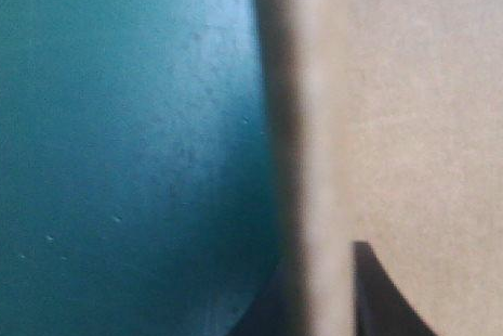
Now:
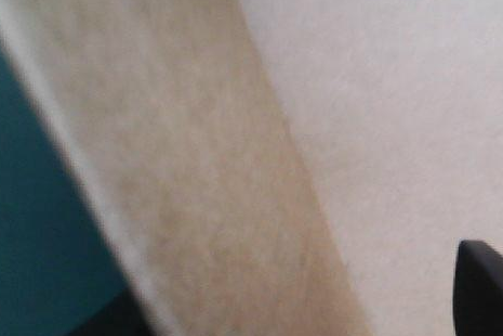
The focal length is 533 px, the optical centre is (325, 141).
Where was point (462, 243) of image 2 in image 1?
on the gripper
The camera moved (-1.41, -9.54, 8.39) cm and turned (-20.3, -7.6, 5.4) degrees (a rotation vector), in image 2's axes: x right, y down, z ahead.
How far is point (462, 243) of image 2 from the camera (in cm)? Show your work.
Same point in image 1: it moves with the camera, so can't triangulate
Depth by eye ≈ 11.6 cm
